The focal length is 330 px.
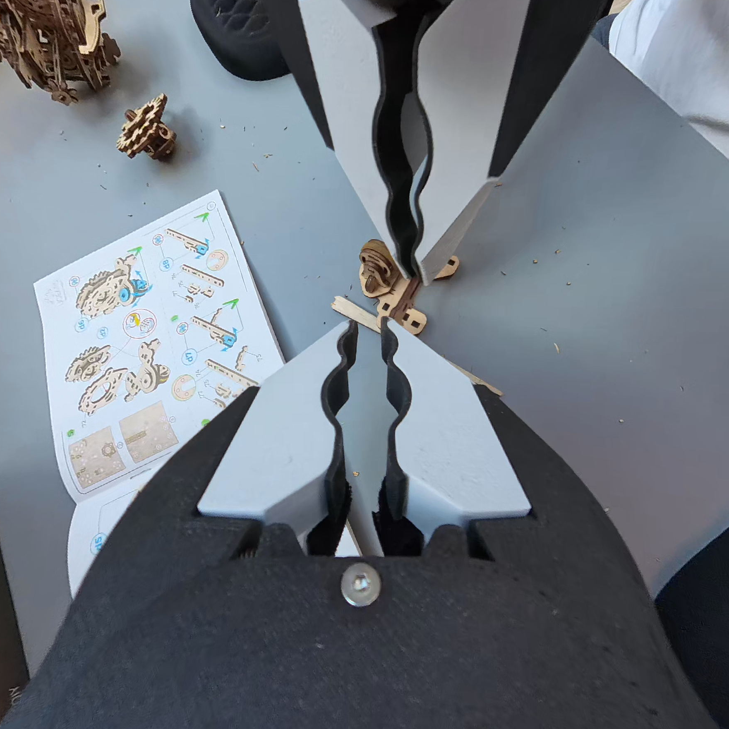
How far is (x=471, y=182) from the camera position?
3.99 inches

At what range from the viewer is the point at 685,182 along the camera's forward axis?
0.175 meters

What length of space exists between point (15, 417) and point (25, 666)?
13.4 cm

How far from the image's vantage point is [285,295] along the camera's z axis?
0.661ft

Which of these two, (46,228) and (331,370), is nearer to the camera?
(331,370)

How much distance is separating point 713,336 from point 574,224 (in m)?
0.087

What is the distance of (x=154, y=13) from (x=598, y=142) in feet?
1.162

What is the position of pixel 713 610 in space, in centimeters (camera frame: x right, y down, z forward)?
(13.7, 9.7, 13.2)

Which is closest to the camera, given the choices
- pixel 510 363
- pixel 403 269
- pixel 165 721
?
pixel 165 721

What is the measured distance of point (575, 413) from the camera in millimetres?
164

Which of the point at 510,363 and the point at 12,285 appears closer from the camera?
the point at 510,363

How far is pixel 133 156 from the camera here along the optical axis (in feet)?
0.697

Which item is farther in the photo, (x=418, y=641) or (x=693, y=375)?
(x=693, y=375)

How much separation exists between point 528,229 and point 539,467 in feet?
0.526

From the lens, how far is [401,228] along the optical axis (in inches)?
5.38

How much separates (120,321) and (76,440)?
74 millimetres

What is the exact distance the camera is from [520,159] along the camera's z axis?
0.633 ft

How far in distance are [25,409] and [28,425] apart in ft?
0.035

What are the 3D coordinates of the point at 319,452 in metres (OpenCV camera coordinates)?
(-0.010, 0.020, 0.077)

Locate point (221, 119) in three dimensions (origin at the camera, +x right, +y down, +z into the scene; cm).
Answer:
(-10.2, -17.5, 23.4)

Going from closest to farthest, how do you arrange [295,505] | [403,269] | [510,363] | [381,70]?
[295,505] → [381,70] → [403,269] → [510,363]

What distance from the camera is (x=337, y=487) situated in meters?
0.076

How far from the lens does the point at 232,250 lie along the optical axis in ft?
0.692
